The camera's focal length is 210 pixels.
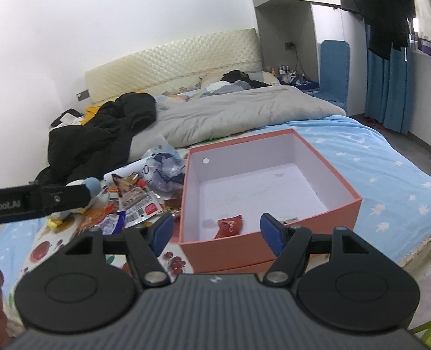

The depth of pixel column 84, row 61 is 1.63 m.
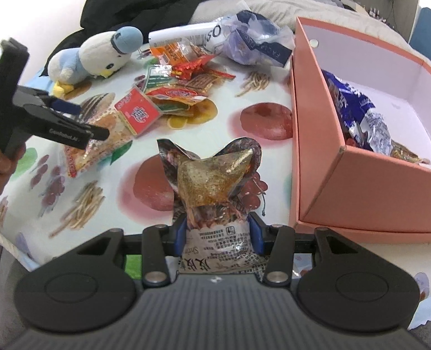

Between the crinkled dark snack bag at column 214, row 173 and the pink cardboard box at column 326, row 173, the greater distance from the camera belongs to the crinkled dark snack bag.
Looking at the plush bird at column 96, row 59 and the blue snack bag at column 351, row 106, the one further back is the plush bird.
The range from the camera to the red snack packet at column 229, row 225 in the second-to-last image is 0.43 m.
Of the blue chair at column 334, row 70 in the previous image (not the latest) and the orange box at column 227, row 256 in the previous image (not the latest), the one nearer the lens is the orange box.
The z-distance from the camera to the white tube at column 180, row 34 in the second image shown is 0.40 m.
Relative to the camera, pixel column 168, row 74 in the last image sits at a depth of 0.35 m.
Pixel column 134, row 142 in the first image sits 0.82 m from the camera.
